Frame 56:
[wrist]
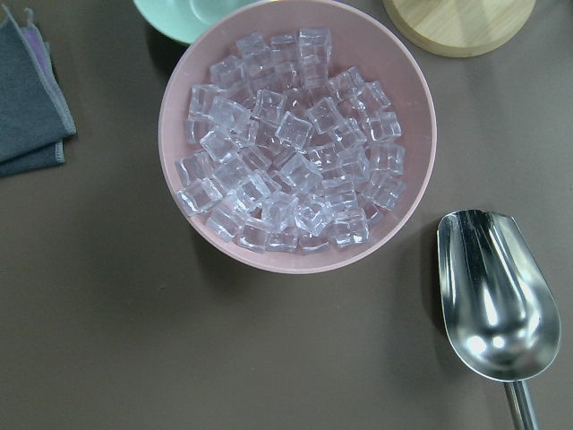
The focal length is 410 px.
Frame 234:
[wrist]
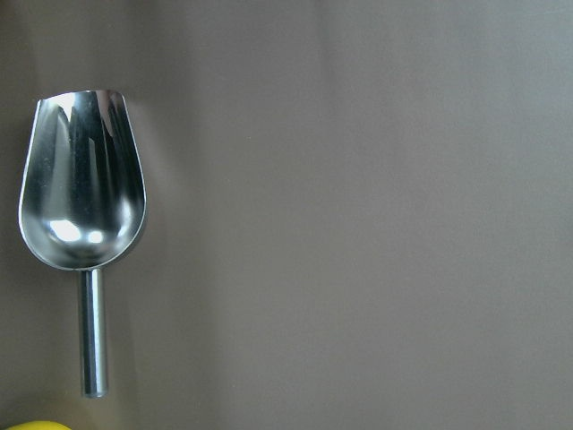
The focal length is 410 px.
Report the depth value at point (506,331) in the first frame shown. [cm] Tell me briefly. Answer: Somewhere near 36.4 cm.
